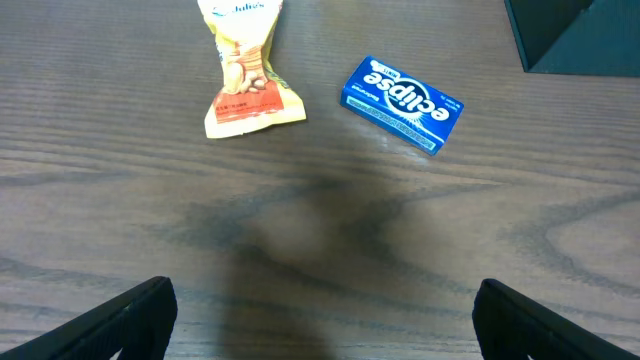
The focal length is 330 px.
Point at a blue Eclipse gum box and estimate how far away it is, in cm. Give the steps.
Position in the image: (390, 98)
Endpoints: (351, 76), (451, 131)
Apparent size = √((451 − 351)² + (131 − 76)²) = 114 px
Physical size ≈ 7.6 cm
Depth = focal length × physical size ÷ apparent size = 330 × 7.6 ÷ 114 = 22.0 cm
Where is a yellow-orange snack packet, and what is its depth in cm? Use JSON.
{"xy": [256, 103], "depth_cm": 21.0}
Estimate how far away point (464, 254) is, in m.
0.201
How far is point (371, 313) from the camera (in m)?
0.185
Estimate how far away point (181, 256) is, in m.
0.193
